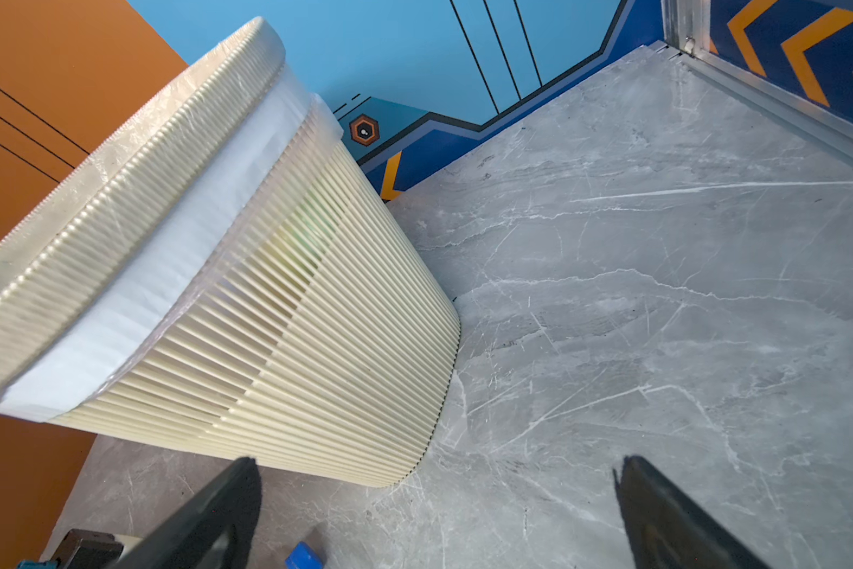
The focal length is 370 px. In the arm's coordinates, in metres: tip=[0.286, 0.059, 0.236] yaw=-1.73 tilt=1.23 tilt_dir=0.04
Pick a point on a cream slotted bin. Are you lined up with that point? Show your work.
Cream slotted bin: pixel (289, 361)
Spot straight below the gripper: (602, 551)
Gap right in the picture ~ -0.119 m
Gap up in the picture ~ 0.078 m
Picture right, in the arm's axes = (cos(yaw), sin(yaw)) = (cos(-1.73), sin(-1.73)) = (-0.159, -0.987)
Picture up, in the arm's axes = (-sin(yaw), cos(yaw)) = (0.987, -0.159)
Move = gap right * picture right + gap up * picture up = -0.119 * (-0.159, -0.987) + 0.078 * (0.987, -0.159) = (0.096, 0.105) m
New position = tip + move = (0.286, 0.059) + (0.096, 0.105) = (0.382, 0.164) m
Length of the move = sqrt(0.096**2 + 0.105**2) = 0.142 m
Lined up (within 0.02 m)? 0.142 >= 0.02, so no
